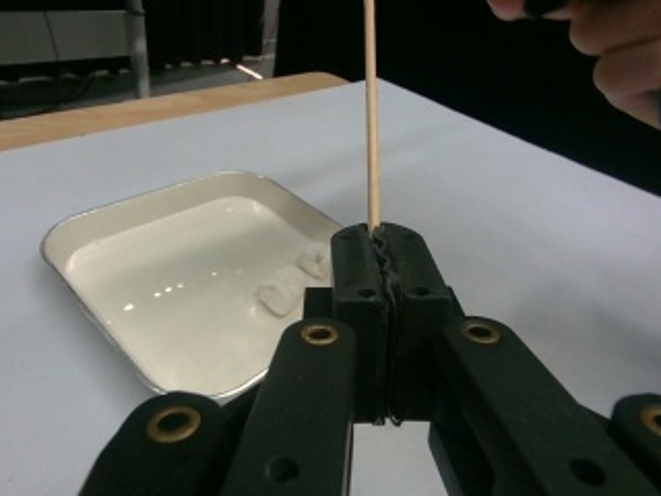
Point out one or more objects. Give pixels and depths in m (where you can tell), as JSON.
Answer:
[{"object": "thin wooden skewer", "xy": [370, 102]}, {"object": "white tray", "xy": [87, 234], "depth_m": 0.259}]

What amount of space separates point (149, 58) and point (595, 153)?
2.022 m

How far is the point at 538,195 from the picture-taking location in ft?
1.355

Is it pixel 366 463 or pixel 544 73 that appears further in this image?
pixel 544 73

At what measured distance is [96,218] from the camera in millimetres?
262

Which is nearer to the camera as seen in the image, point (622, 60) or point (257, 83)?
point (622, 60)

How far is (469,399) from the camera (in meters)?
0.063

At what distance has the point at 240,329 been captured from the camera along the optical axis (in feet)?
0.759

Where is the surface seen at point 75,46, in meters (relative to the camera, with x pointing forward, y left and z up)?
(1.512, 0.868, 0.684)

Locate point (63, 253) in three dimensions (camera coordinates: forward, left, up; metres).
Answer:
(0.244, 0.146, -0.003)

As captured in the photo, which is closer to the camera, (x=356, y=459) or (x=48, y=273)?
(x=356, y=459)

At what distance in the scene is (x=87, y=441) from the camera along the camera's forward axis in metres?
0.176

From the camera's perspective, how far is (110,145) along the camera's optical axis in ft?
1.175

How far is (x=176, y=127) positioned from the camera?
1.323ft

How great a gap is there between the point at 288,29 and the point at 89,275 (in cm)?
124.7

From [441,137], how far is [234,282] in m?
0.318

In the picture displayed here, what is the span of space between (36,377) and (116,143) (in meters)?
0.226

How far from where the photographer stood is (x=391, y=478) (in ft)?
0.605
